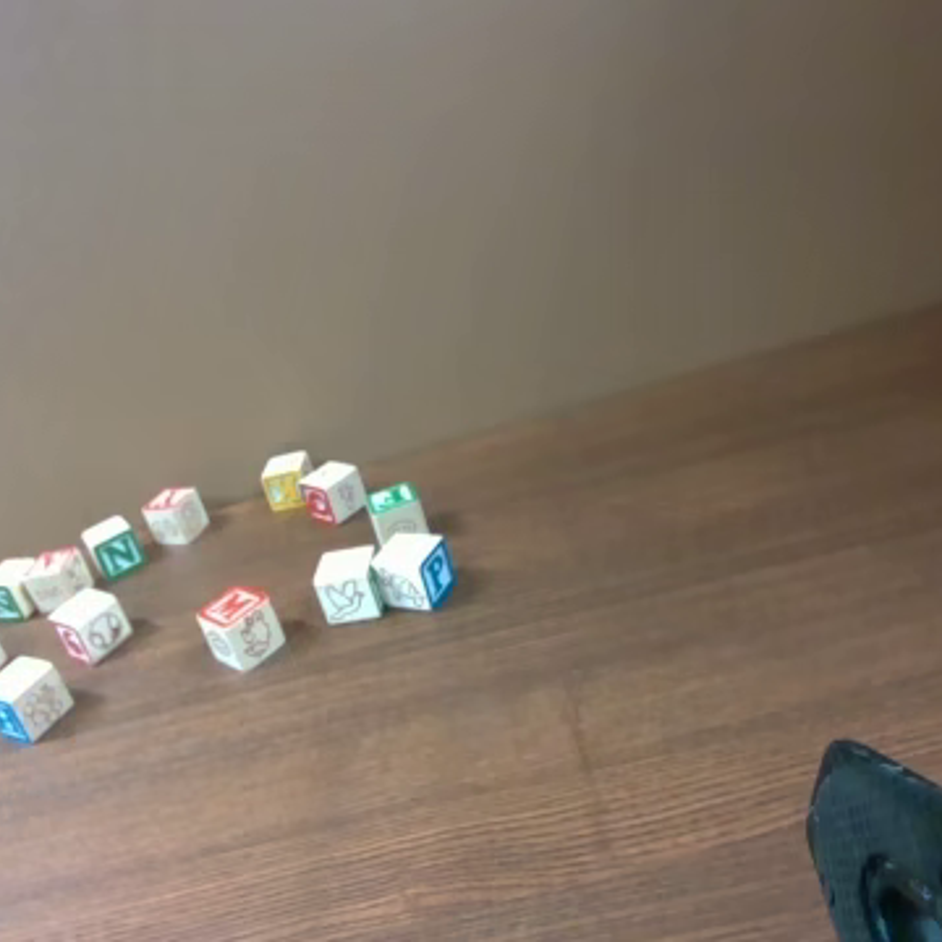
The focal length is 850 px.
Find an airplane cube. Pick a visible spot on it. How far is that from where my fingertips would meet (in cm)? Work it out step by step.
Where the fingertips would meet: pixel (401, 780), depth ≈ 9.5 cm
Airplane cube: pixel (24, 694), depth ≈ 43.3 cm
Ahead = object depth − fingertip depth = 43.3 − 9.5 = 33.8 cm
Right of the fingertips ≈ -19.4 cm
Down from the fingertips ≈ 8.1 cm
Straight-line distance = √(ahead² + right² + down²) = √(33.8² + (-19.4)² + 8.1²) = 39.8 cm
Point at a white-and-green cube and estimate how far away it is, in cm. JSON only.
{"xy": [396, 506], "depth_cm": 50.1}
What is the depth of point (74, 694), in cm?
46.9
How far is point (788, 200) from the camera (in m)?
0.587
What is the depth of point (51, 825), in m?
0.380
